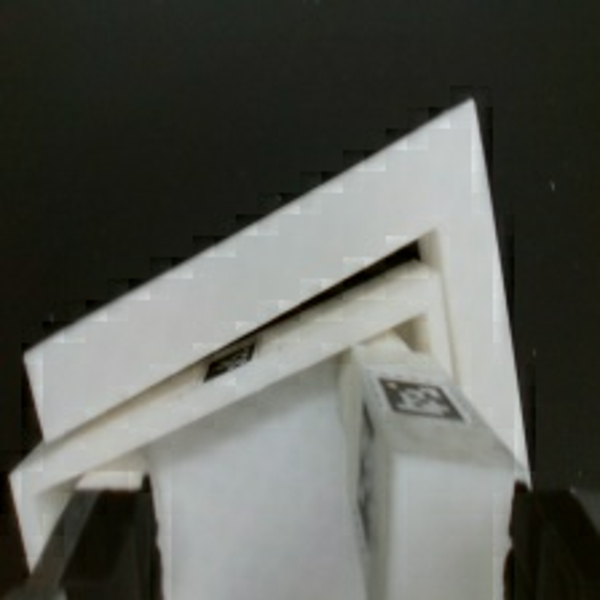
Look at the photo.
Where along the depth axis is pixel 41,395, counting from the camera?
Around 15.4 centimetres

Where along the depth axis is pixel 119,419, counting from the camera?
Around 15.7 centimetres

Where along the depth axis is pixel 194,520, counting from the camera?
Around 18.7 centimetres

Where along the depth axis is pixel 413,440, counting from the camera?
Around 10.2 centimetres

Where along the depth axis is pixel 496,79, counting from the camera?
Around 17.9 centimetres

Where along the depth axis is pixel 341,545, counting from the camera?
Around 18.9 centimetres

